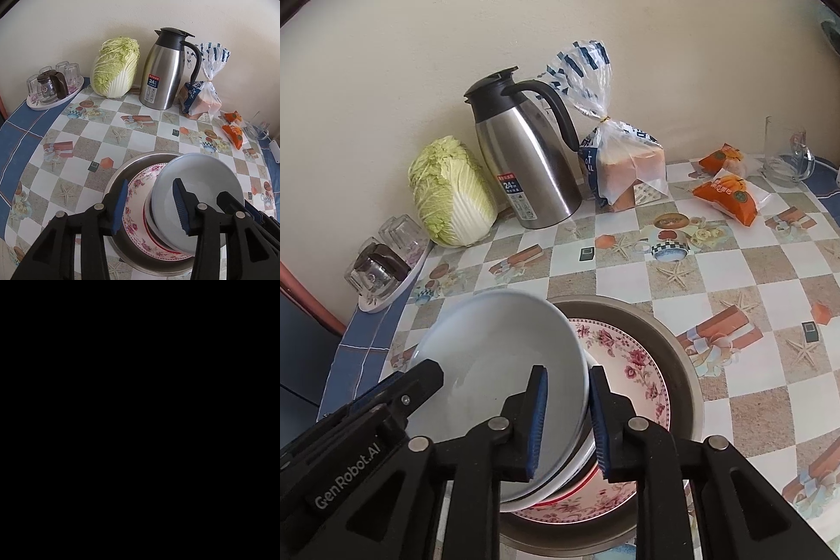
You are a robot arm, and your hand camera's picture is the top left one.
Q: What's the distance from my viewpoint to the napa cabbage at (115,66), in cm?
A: 33.2 cm
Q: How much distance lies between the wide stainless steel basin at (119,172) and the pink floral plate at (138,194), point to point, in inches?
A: 2.0 in
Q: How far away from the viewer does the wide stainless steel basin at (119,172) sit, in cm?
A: 21.8 cm
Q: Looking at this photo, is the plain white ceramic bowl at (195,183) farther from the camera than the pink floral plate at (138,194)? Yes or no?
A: No
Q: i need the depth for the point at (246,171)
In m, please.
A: 0.321 m
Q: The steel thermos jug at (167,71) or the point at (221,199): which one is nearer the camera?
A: The point at (221,199)
